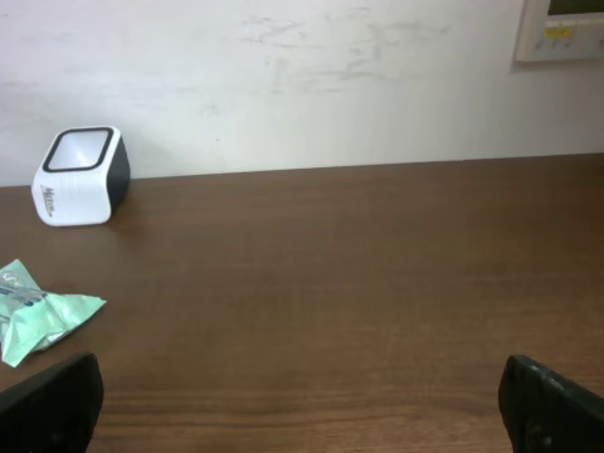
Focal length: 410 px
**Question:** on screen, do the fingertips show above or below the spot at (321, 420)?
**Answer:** above

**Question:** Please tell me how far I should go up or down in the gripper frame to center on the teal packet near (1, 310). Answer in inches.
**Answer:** 5.0 down

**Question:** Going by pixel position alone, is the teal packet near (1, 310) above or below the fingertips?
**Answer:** above

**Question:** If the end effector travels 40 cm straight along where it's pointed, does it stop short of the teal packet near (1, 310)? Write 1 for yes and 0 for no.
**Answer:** 0

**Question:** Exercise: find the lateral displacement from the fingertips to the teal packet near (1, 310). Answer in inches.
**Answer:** 9.4 to the left

